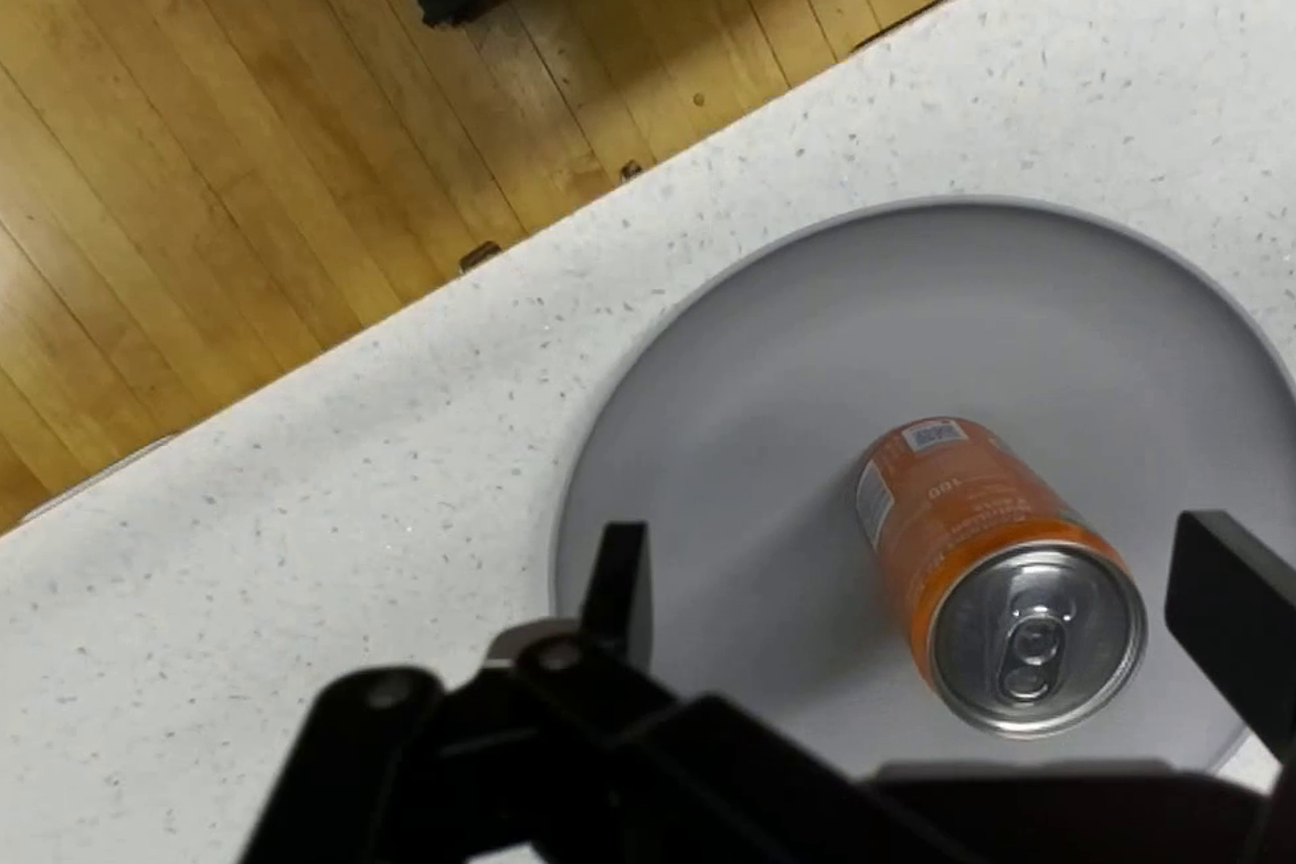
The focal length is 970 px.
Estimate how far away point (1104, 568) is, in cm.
22.2
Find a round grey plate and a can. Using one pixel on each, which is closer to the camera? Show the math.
Round grey plate: pixel (994, 312), depth ≈ 31.1 cm
Can: pixel (1018, 607), depth ≈ 22.3 cm
Compare the depths: 22.3 < 31.1
Closer to the camera: can
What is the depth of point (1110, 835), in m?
0.089
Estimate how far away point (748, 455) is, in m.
0.322
